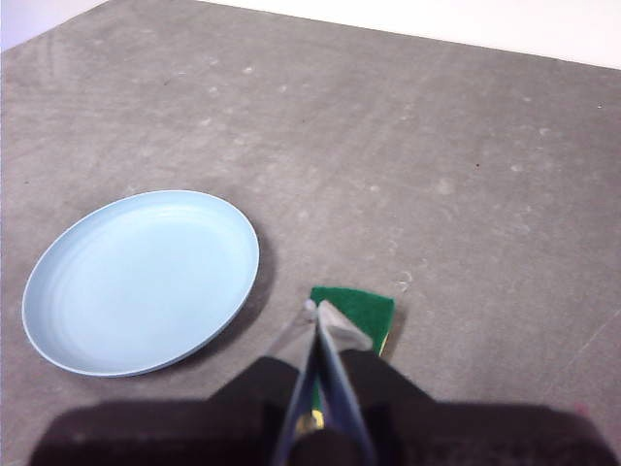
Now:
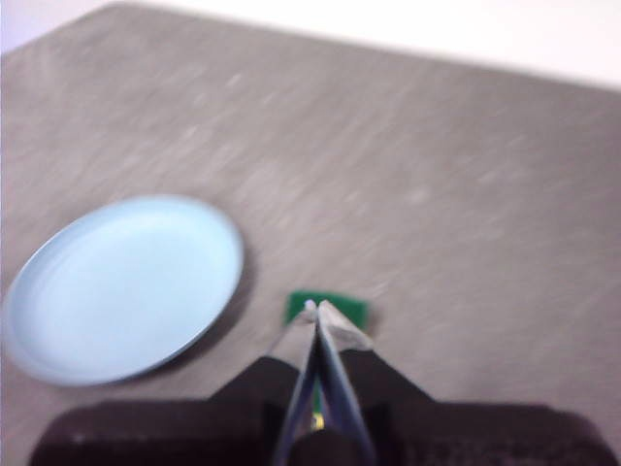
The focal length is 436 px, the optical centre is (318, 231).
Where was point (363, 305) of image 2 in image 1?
[389, 301]
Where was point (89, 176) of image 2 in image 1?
[103, 168]
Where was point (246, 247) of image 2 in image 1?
[266, 239]
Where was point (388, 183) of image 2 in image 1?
[411, 175]
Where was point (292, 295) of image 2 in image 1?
[315, 289]
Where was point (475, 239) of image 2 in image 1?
[504, 232]
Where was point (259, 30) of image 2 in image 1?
[273, 21]
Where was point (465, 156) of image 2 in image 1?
[490, 148]
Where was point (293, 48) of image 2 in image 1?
[308, 38]
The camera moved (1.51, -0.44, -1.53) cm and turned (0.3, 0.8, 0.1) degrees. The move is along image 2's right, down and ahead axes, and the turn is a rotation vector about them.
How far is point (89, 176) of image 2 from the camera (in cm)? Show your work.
In image 1: (103, 168)
Lens distortion: small
Corrected for the turn = (103, 168) rotated by (-0.3, -0.8, -0.1) degrees = (95, 170)
Disparity in x = 95 - 89 = 6 px, too small to triangulate
Estimated depth: about 53.3 cm
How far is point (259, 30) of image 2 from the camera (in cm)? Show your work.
In image 1: (273, 21)
Lens distortion: small
Corrected for the turn = (273, 21) rotated by (-0.3, -0.8, -0.1) degrees = (267, 24)
Disparity in x = 267 - 259 = 8 px, too small to triangulate
Estimated depth: about 81.3 cm
